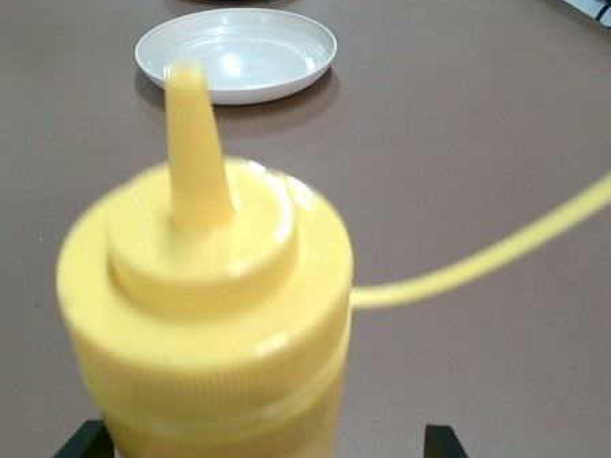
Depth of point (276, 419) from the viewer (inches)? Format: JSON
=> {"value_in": 4.0}
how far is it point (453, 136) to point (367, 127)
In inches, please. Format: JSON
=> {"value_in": 2.9}
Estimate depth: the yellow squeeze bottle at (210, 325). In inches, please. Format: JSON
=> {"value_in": 3.6}
